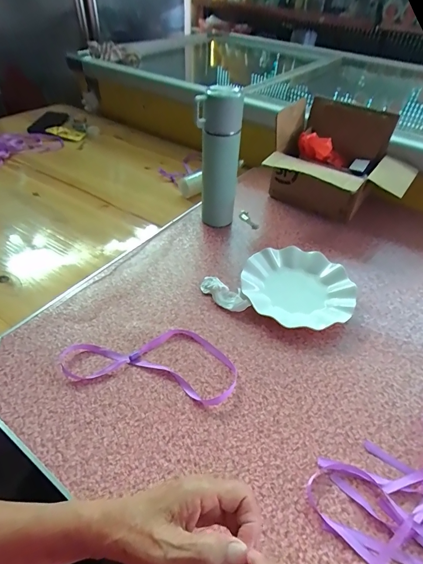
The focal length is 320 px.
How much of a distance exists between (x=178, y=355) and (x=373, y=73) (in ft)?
5.884

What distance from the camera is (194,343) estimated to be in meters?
0.472

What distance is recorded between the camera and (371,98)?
168.5cm

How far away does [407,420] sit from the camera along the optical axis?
0.397 m

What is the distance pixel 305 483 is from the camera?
34.3 centimetres

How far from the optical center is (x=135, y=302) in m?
0.528

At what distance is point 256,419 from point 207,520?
15.6 centimetres

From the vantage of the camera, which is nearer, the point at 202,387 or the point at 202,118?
the point at 202,387

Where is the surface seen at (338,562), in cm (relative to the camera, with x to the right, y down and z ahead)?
(12.1, 26.7, 29.5)

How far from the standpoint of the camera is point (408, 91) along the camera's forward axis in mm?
1604

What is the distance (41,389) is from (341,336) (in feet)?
1.397

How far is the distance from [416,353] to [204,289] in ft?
1.093

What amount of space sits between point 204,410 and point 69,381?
18.3cm

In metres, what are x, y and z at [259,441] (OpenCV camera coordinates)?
(0.057, 0.189, 0.374)

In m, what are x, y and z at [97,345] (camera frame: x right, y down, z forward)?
(-0.163, 0.092, 0.463)

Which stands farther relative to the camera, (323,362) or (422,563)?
(323,362)

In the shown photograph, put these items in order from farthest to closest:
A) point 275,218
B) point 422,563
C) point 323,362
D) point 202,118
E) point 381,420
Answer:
point 275,218 → point 202,118 → point 323,362 → point 381,420 → point 422,563

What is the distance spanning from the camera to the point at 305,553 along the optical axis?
0.299m

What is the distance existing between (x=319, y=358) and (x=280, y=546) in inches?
9.09

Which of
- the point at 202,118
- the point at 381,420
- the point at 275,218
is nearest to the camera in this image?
the point at 381,420

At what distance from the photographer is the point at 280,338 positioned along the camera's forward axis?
483 mm

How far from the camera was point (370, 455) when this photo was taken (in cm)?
36.7

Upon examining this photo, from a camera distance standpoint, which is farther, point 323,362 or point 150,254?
point 150,254
